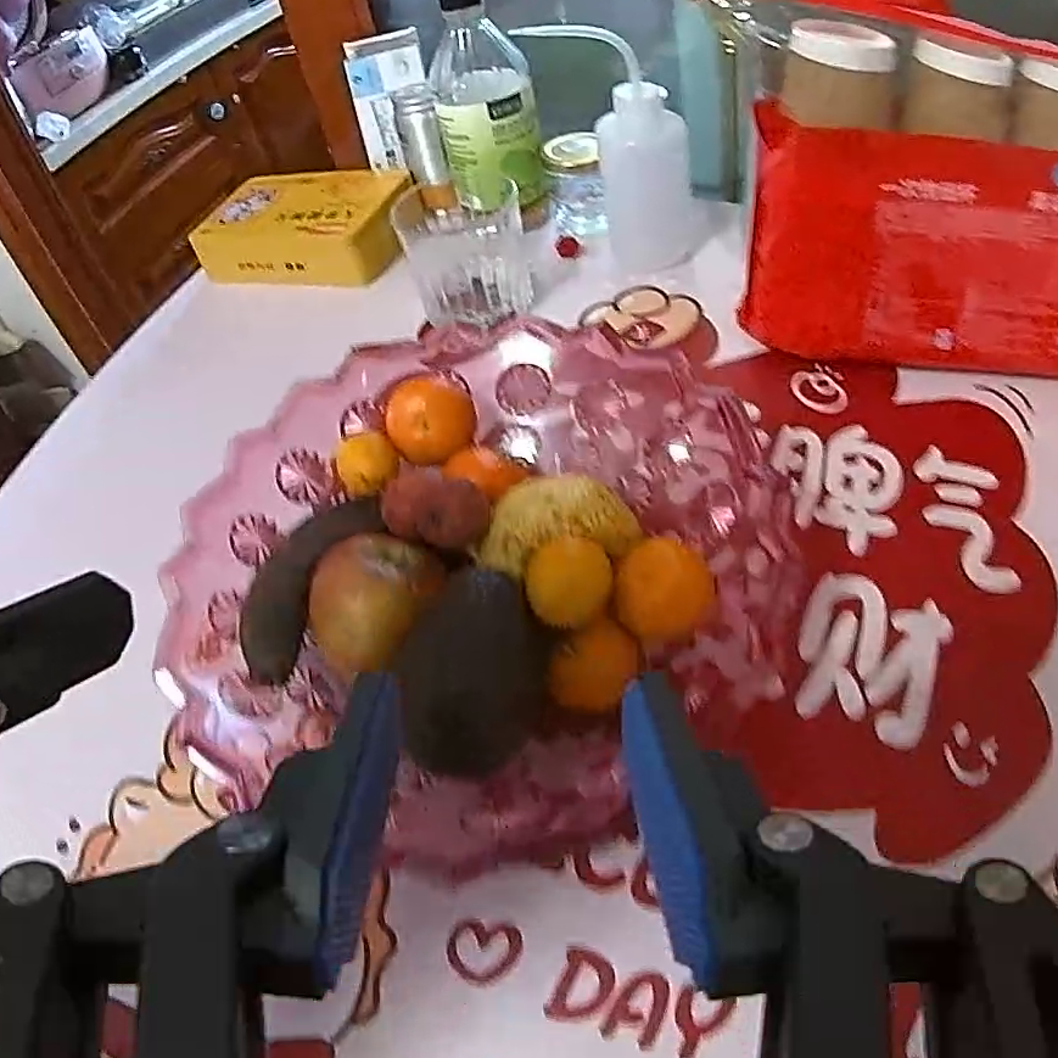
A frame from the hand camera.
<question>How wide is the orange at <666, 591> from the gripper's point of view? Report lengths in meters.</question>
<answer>For the orange at <666, 591>, the width is 0.039 m.</answer>
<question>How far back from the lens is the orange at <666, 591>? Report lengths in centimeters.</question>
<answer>The camera sees the orange at <666, 591> at a depth of 27.7 cm.</answer>
